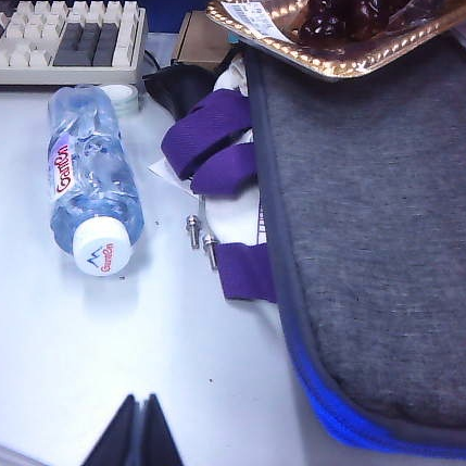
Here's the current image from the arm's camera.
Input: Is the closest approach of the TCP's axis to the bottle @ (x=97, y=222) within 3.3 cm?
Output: Nope
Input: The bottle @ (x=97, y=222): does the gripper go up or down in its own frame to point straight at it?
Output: Down
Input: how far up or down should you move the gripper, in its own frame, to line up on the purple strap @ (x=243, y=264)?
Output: 94 mm down
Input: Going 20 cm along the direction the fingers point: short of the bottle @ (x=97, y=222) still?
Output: Nope
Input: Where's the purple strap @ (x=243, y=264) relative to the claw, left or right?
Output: Right
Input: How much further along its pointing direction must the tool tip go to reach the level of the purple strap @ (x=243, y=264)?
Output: Approx. 159 mm
